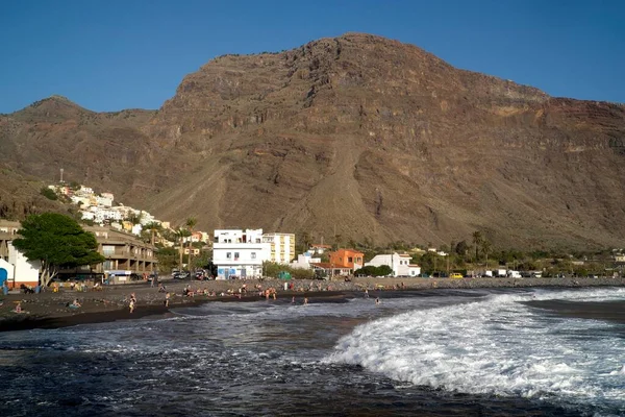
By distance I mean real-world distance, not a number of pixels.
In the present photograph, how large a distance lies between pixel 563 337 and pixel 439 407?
1439 cm

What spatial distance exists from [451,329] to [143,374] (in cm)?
1612

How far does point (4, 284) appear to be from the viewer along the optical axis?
1827 inches

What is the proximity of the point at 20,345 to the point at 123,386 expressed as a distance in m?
9.22

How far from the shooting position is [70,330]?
95.3ft

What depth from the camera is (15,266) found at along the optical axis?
53406 millimetres

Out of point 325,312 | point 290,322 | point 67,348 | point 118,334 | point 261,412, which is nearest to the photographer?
point 261,412

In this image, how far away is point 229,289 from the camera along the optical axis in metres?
66.2

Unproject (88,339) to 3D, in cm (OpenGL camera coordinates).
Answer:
(-918, -534, -2598)

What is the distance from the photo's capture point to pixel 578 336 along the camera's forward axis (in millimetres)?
26859

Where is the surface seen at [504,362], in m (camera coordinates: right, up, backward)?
(5.89, -4.71, -19.48)

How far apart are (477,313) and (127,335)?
2333 cm

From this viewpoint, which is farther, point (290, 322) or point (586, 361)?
point (290, 322)

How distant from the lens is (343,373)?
18.3m

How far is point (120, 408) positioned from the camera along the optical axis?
46.7ft

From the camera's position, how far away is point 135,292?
52969 millimetres

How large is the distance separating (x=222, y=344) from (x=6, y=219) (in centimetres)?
6321

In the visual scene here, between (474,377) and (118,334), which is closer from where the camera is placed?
(474,377)

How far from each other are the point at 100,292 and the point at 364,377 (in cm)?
3991

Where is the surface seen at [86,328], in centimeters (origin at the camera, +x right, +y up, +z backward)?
(-1073, -572, -3023)

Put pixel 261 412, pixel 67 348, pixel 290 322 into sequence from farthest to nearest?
1. pixel 290 322
2. pixel 67 348
3. pixel 261 412

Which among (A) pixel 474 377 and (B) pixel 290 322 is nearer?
(A) pixel 474 377

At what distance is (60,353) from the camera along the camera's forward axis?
71.2ft
